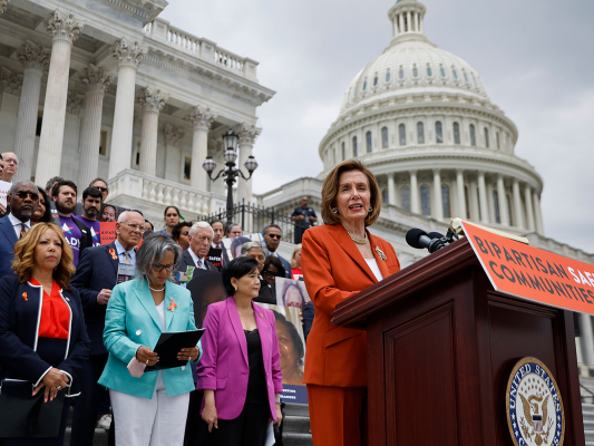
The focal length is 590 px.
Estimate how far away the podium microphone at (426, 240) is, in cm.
328.5
